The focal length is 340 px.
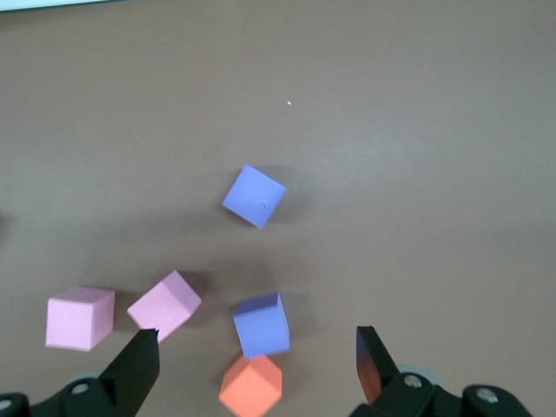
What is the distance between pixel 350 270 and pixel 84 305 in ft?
1.191

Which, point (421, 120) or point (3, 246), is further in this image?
point (3, 246)

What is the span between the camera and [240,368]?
45.7 cm

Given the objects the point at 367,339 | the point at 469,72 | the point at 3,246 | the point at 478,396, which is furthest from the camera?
the point at 3,246

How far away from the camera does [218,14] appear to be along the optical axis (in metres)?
0.463

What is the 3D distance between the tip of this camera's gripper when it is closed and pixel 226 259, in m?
0.331

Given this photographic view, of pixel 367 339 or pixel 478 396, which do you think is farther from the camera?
pixel 367 339

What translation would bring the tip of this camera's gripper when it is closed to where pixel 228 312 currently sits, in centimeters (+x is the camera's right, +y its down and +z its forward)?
(-6.4, 9.1, 33.0)

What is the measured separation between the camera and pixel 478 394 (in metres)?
0.095

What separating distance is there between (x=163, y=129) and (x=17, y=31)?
9.81 inches

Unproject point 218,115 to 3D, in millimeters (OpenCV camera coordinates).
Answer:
(-86, -133, 473)

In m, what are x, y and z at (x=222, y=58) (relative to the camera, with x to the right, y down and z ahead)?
(-0.080, -0.211, 0.467)

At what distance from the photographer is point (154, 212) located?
486mm

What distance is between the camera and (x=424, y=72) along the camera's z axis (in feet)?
1.507

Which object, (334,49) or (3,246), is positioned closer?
(334,49)

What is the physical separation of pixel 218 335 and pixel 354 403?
0.743 ft

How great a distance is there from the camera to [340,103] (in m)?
0.466

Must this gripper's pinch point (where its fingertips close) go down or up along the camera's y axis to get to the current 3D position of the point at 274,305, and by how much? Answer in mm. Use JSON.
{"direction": "down", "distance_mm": 65}

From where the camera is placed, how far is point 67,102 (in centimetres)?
47.8

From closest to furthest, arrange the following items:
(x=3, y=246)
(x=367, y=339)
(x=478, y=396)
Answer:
(x=478, y=396)
(x=367, y=339)
(x=3, y=246)

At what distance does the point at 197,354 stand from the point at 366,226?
31.3 centimetres

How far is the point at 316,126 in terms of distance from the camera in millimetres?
470

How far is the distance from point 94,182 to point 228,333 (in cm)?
29.6

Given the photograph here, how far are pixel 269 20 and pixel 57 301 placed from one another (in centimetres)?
47.3

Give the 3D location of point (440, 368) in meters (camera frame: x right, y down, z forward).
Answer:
(0.236, 0.234, 0.489)

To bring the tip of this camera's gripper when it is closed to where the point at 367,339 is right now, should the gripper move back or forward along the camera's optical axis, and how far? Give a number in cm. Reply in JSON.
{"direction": "back", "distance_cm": 3.1}

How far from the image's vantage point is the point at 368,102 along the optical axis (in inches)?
18.30
